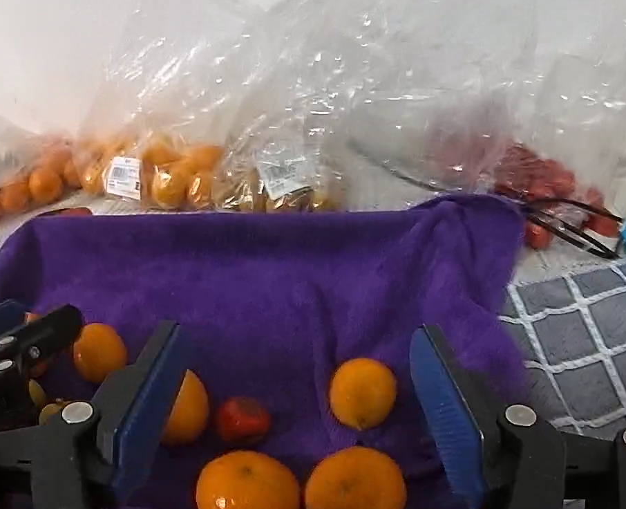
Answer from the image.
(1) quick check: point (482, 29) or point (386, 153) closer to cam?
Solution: point (482, 29)
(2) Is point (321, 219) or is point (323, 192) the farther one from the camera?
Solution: point (323, 192)
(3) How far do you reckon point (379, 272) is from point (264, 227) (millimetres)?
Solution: 84 mm
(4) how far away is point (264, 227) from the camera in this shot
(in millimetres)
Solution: 285 mm
